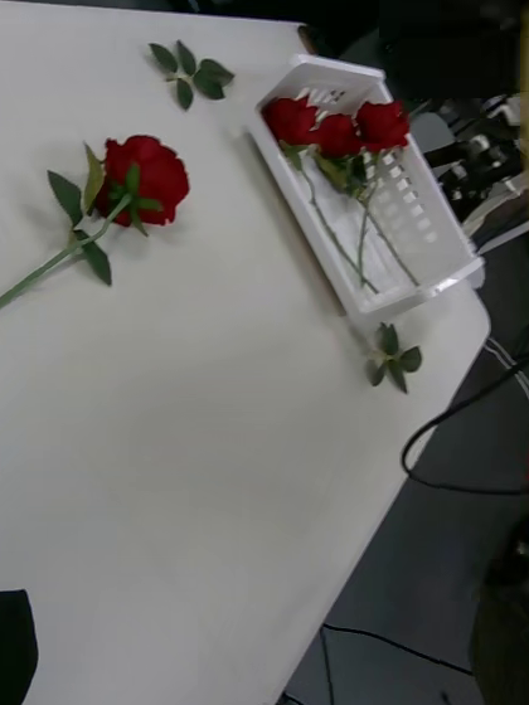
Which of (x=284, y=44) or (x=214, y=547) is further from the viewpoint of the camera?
(x=284, y=44)

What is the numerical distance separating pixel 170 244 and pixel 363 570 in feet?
4.787

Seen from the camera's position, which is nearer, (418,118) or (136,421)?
(136,421)

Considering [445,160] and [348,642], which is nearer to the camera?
[445,160]

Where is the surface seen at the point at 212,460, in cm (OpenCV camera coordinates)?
(-5.2, 10.7, 48.8)

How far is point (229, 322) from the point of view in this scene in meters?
0.568

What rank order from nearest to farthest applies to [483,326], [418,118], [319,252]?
[319,252]
[483,326]
[418,118]

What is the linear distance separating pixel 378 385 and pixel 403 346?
118 mm

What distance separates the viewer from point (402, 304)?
26.19 inches

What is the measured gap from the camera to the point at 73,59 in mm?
553

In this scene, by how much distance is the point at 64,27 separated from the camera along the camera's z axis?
1.844 ft

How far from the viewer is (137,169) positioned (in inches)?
18.65

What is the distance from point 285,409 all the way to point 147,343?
18.2 centimetres

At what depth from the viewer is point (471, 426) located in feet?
7.970

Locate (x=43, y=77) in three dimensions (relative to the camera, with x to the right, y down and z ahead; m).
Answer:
(-0.233, -0.291, 0.517)

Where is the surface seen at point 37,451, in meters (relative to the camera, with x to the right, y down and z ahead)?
(-0.180, 0.078, 0.385)

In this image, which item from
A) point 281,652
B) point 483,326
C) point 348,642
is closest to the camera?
point 281,652

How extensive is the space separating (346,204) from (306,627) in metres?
0.615

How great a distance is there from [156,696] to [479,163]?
3.875 feet

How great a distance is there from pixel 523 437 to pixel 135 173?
283.2 centimetres

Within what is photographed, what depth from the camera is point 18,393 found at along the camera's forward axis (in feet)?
1.284

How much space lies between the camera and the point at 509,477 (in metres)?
2.495

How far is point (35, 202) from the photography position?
1.513 feet
